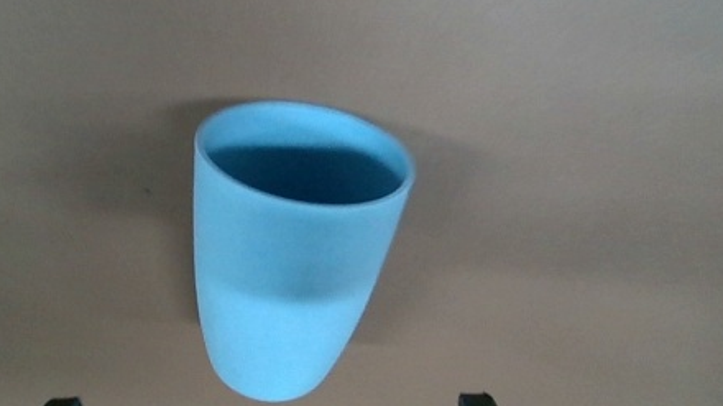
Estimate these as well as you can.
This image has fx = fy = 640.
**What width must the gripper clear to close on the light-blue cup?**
around 7.2 centimeters

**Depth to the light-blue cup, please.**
around 26.8 centimeters

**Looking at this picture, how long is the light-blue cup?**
around 11.8 centimeters

